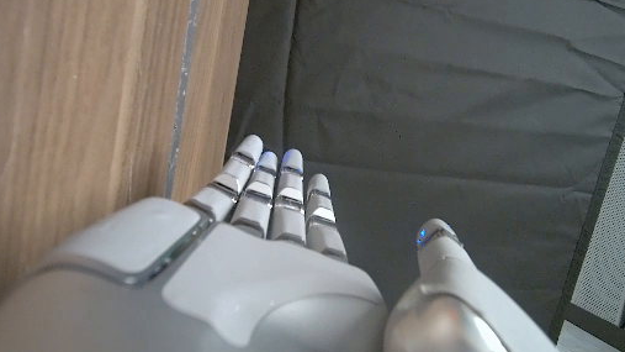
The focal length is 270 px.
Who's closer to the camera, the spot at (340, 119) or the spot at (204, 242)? The spot at (204, 242).
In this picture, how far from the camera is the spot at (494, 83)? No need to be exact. 21 inches.
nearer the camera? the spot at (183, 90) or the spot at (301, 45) The spot at (183, 90).
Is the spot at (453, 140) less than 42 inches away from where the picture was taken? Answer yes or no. Yes.
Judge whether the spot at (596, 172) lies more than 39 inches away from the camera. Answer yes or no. No.
